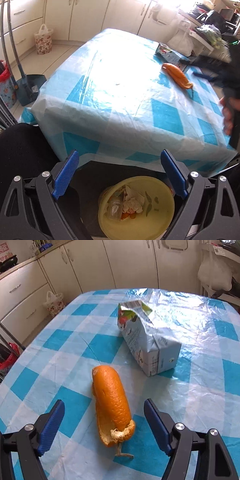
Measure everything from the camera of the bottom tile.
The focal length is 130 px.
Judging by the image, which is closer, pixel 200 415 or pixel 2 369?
pixel 200 415

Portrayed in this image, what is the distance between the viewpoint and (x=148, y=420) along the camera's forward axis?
0.096m

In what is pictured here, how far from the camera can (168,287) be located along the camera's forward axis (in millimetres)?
848

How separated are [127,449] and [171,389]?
84 millimetres

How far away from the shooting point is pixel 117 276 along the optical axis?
0.922m

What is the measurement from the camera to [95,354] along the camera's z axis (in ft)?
0.649

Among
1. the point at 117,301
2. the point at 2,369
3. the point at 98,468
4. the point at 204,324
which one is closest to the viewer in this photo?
the point at 98,468

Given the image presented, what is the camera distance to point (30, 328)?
1.028m

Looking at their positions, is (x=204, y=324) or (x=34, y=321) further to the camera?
(x=34, y=321)

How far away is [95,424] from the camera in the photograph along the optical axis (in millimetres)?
131

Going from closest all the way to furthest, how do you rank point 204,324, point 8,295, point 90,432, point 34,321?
point 90,432 < point 204,324 < point 8,295 < point 34,321

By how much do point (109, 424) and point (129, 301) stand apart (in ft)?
0.636

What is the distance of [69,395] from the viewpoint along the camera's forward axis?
0.519ft

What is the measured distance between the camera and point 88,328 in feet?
0.814

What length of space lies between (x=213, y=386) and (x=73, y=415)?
0.185 meters

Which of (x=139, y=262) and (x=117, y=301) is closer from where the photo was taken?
(x=117, y=301)

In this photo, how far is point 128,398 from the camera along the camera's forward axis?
14.6 cm

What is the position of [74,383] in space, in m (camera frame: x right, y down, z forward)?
(-0.063, 0.033, 0.169)

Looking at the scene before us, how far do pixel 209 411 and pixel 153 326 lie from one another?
12.6cm

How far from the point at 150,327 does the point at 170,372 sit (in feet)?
0.207

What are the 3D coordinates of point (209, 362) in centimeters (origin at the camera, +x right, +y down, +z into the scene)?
(13.4, 0.1, 15.6)

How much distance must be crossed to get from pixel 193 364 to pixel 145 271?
953 mm

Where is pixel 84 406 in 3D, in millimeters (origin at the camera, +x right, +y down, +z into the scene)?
(-42, 58, 146)
